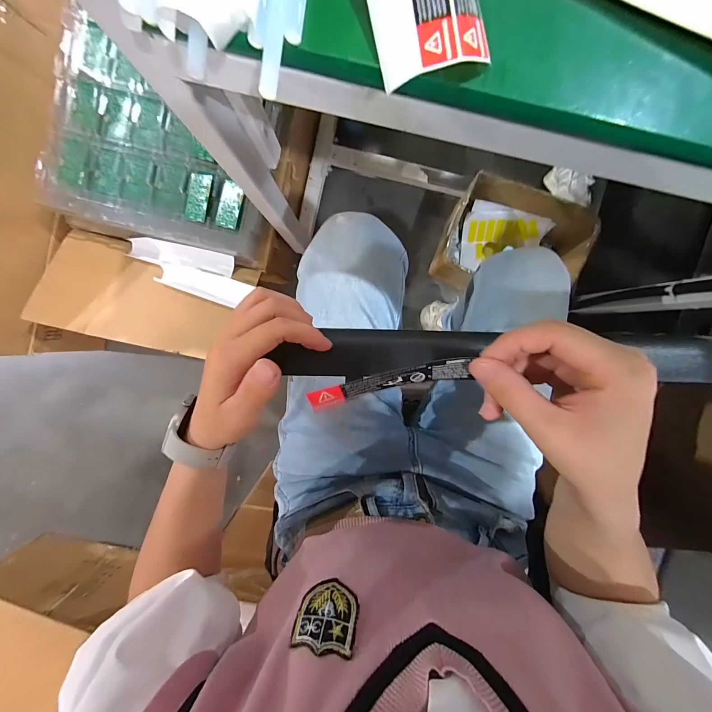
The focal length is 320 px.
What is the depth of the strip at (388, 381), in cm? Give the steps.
Edges: (307, 400), (469, 367)
True size ≈ 10.7 cm
Size in the image = √((469 - 307)² + (400 - 367)²) = 165 px
Distance = focal length × true size / size in the image = 320 × 10.7 / 165 = 20.8 cm
